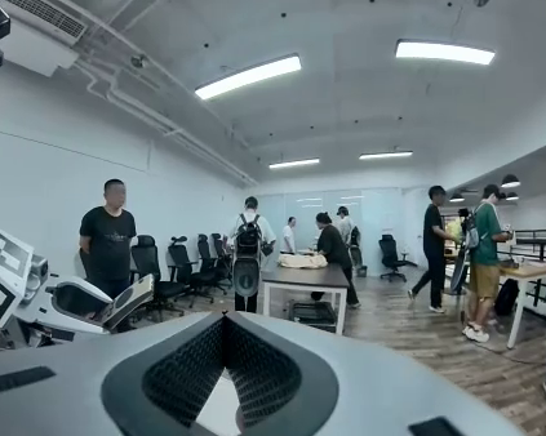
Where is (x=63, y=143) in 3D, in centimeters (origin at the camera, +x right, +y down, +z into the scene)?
(-238.4, -92.4, 139.3)

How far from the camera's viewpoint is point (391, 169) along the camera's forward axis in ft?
16.950

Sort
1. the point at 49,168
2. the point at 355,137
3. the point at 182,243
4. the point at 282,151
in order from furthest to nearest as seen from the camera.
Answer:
1. the point at 282,151
2. the point at 355,137
3. the point at 182,243
4. the point at 49,168

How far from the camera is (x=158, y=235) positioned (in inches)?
112.60

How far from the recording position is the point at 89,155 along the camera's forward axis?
173.7 cm

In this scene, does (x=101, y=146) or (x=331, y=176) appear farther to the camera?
(x=331, y=176)

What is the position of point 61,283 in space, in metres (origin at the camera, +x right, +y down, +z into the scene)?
(-0.283, 0.093, 0.162)

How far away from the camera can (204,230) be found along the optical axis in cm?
412.8

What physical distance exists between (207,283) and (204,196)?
1.953 meters

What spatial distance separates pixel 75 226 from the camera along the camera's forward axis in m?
1.571

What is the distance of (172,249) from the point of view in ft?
10.063

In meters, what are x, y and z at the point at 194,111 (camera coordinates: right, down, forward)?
(-1.504, -2.191, 3.452)

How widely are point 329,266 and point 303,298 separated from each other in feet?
3.703

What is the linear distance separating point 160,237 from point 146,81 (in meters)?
2.488

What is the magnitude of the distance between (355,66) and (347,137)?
2.326 m

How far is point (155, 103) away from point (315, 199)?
14.930 ft

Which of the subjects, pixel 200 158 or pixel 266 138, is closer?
pixel 200 158

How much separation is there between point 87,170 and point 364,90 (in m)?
4.700

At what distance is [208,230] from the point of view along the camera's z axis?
4.279 m

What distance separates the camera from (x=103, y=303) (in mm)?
207

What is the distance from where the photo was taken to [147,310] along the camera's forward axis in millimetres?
2259

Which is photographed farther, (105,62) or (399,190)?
(399,190)

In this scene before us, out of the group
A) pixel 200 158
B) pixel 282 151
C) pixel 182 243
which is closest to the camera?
pixel 182 243
